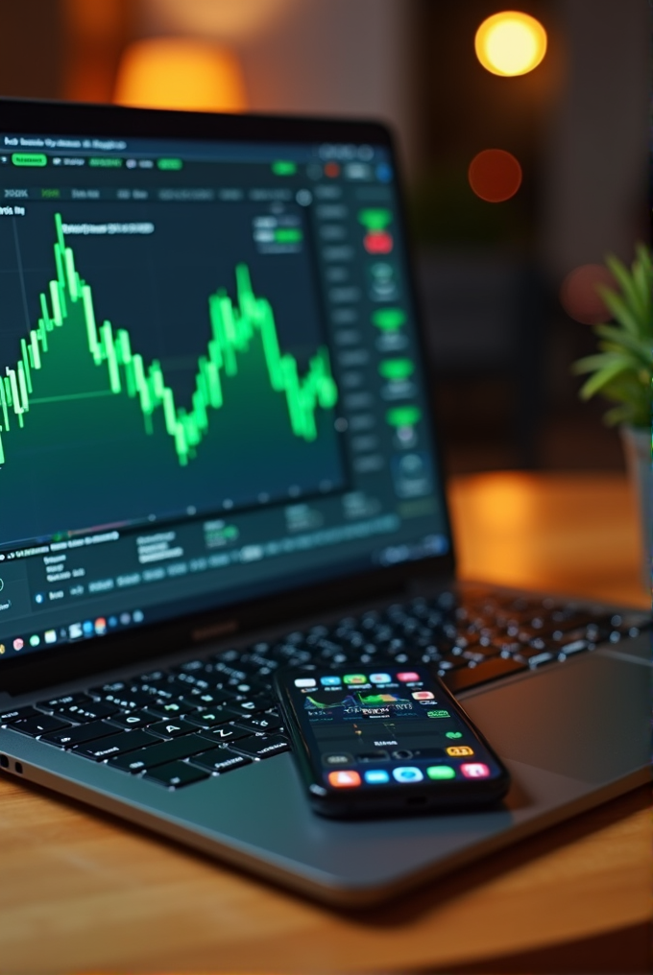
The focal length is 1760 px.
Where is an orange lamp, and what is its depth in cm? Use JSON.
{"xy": [180, 76], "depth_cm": 314.9}
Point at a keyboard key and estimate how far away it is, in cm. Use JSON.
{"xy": [159, 752], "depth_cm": 76.8}
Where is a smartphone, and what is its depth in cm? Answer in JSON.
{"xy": [384, 741], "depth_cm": 75.0}
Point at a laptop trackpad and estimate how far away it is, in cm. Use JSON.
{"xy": [571, 718], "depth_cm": 82.0}
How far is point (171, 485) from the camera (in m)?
0.940
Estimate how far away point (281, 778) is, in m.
0.746
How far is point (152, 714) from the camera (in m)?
0.815
